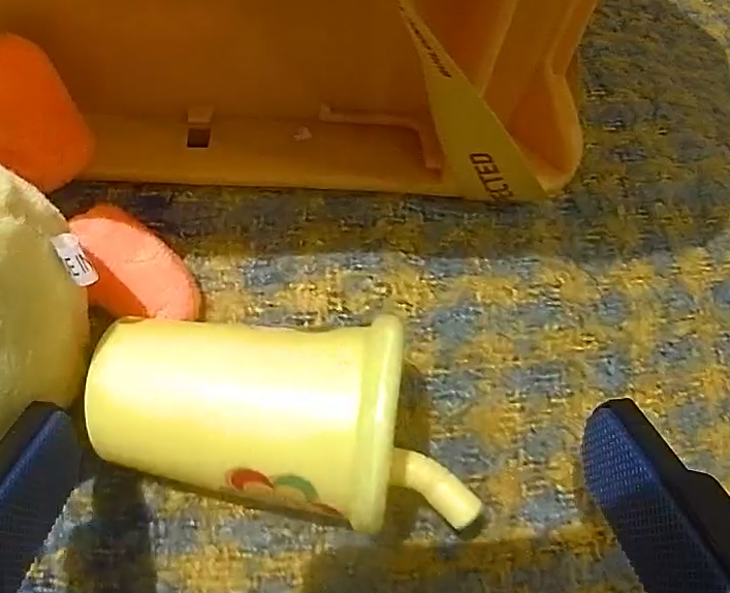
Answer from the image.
Which one is farther, camera-wise: point <689, 576> or point <180, 229>?
Point <180, 229>.

Estimate the distance from the camera to point <431, 472>. (in centimeters) A rough figure will do.
11 centimeters.

camera to point <600, 52> distance pls
(in centimeters) A rough figure will do.
19 centimeters.

How far from the camera would you say point <399, 519> is? (in centimeters) A rough figure will do.
13 centimeters.

From the camera's viewpoint, is point <87, 520> closer in than point <573, 238>?
Yes.

